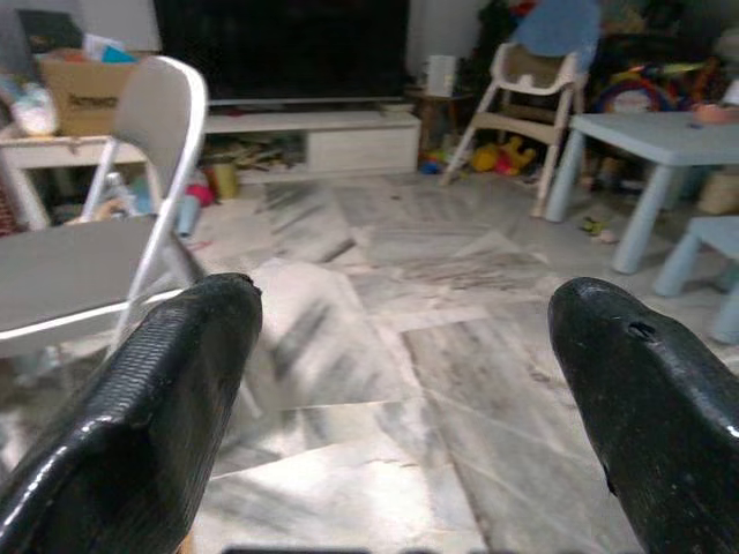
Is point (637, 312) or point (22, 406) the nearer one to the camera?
point (637, 312)

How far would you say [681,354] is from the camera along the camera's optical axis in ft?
0.215

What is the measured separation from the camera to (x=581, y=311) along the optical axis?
87 millimetres

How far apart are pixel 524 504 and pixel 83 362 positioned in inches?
42.50

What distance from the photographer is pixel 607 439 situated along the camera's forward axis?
78 millimetres

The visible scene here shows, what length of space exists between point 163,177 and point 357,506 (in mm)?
697

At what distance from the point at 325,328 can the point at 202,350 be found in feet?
4.216

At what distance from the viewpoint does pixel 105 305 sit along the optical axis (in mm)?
764

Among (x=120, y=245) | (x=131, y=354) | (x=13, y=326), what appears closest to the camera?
(x=131, y=354)

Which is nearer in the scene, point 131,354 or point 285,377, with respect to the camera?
point 131,354

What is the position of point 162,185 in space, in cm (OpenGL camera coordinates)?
(-33.8, 14.5, -74.7)

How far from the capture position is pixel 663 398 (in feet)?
0.215

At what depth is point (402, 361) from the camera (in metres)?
1.244

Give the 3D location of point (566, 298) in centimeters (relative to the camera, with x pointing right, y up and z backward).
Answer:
(3.9, -0.5, -9.4)

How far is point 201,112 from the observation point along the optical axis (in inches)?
27.93

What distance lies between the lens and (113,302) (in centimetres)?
77.0
